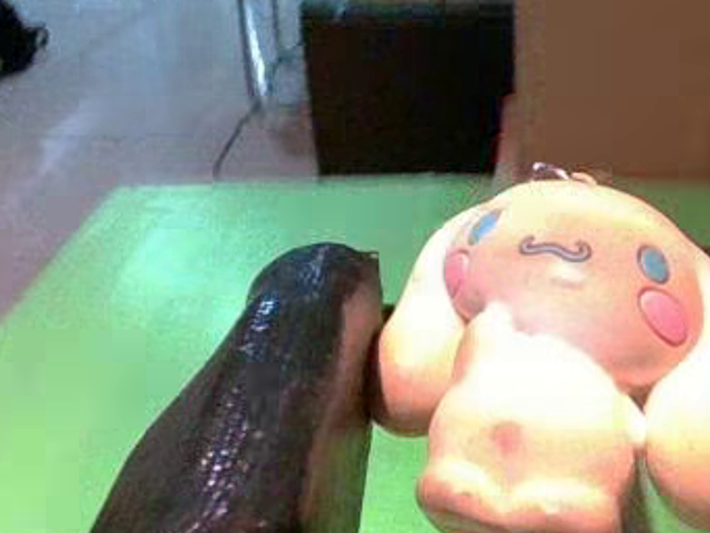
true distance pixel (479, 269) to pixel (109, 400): 38.9cm
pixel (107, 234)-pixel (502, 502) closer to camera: pixel (502, 502)
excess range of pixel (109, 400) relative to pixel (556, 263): 36.4cm
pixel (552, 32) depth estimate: 54.5cm
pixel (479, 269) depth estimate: 8.9cm
